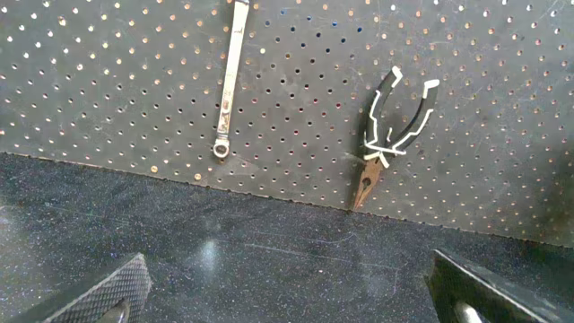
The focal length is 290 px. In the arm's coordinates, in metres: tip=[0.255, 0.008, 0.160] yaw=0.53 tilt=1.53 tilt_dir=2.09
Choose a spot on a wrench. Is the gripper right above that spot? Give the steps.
Wrench: pixel (229, 82)
Spot straight below the gripper: below the image
Error right in the image ≈ -0.068 m
Error up in the image ≈ 0.230 m
Image right, in the arm's axes = (cos(yaw), sin(yaw)) = (cos(0.53), sin(0.53)) = (0.863, 0.506)
Image up, in the arm's axes = (-sin(yaw), cos(yaw)) = (-0.506, 0.863)
Move = error right × image right + error up × image up = -0.068 × (0.863, 0.506) + 0.230 × (-0.506, 0.863) = (-0.175, 0.164) m
Target = tip + move = (0.255, 0.008) + (-0.175, 0.164) = (0.080, 0.172) m
Length of the move = √((-0.175)² + 0.164²) = 0.240 m
Lined up (within 0.02 m)? 0.240 ≥ 0.02, so no
